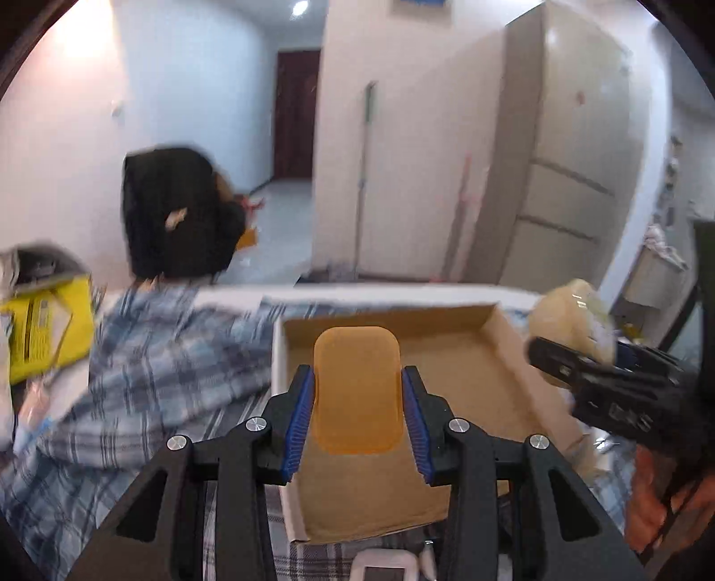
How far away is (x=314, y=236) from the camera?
5.124ft

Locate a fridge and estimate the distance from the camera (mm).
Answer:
[572, 157], 730 mm

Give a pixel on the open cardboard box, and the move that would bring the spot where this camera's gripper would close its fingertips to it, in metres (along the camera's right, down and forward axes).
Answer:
(501,358), offset (0.161, 0.028, 0.141)

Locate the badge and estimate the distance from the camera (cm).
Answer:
(568,313), 12.8 cm

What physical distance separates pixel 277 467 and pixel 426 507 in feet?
0.506

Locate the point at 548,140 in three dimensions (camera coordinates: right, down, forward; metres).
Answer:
(0.735, -0.621, 0.725)

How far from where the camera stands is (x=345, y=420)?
0.361 feet

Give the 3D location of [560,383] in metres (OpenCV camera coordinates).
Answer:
(0.124, 0.050, 0.128)

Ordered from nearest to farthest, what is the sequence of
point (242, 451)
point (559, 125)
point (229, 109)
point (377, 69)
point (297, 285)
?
point (242, 451) < point (559, 125) < point (377, 69) < point (297, 285) < point (229, 109)

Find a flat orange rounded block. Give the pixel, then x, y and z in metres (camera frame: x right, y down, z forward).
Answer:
[356, 389], at (0.000, 0.038, 0.115)

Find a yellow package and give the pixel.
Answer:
(45, 326)

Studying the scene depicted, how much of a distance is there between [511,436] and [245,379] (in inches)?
9.68

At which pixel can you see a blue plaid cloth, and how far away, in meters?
(157,358), 0.216 meters

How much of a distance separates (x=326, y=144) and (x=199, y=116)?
5.131 feet

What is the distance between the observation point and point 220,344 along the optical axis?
242 mm

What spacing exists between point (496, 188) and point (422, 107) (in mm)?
560

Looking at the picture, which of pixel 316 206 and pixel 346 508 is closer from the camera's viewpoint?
pixel 346 508

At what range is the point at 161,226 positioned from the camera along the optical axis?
3.239ft

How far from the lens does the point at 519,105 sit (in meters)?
0.824

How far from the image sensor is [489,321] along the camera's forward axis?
0.968 ft

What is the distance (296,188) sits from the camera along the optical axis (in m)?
3.526

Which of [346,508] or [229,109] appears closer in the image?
[346,508]

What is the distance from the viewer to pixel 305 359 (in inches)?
9.81
